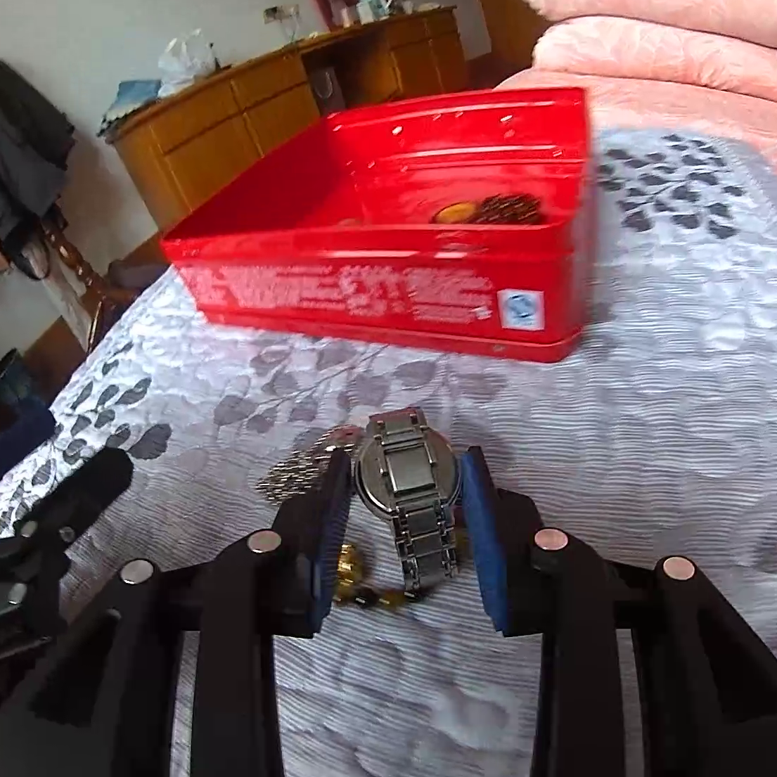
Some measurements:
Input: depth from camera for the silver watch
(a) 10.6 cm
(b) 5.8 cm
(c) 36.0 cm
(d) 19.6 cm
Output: (a)
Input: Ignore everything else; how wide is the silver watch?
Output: 2.5 cm.
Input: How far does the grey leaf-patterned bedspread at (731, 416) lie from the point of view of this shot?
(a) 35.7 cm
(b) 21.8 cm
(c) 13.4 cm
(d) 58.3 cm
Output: (c)
